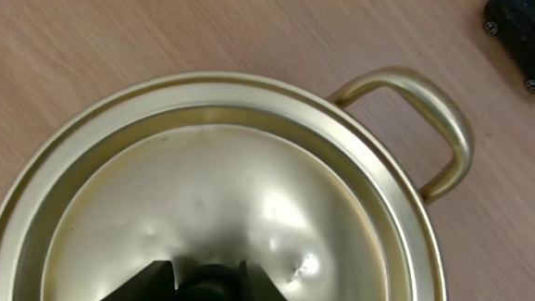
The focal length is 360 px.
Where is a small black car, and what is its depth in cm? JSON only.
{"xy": [509, 13], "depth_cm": 19.8}
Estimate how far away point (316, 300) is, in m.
0.137
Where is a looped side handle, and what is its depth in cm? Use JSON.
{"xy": [422, 94], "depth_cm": 11.8}
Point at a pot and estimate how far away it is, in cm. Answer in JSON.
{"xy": [194, 169], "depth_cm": 14.0}
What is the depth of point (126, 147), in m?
0.140
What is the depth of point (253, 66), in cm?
21.5
